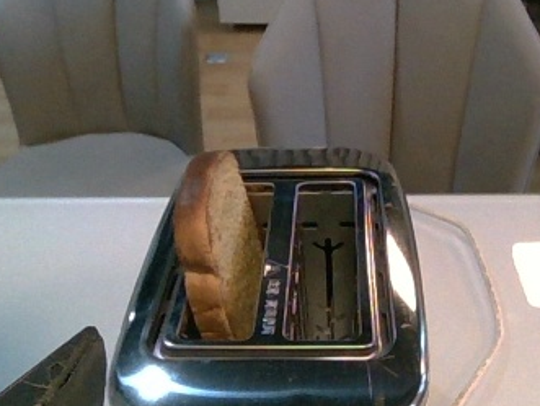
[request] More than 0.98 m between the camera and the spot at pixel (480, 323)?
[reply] nope
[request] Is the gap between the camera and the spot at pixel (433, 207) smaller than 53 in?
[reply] yep
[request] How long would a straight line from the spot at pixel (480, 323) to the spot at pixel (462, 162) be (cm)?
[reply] 59.4 cm
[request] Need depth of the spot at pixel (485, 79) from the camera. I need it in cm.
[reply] 102.9 cm
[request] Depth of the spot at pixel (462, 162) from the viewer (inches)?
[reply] 44.1 in
